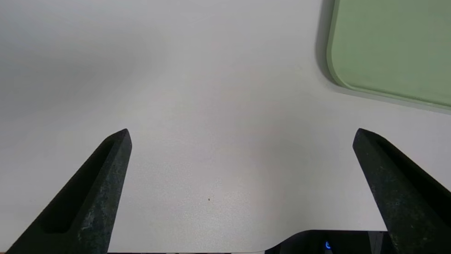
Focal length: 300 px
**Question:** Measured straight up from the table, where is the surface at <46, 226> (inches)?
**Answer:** It's 7.0 inches up.

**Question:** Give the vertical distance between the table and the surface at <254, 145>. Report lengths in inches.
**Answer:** Its height is 0.0 inches.

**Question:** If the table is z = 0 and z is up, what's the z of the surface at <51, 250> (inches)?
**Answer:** It's 7.3 inches up.

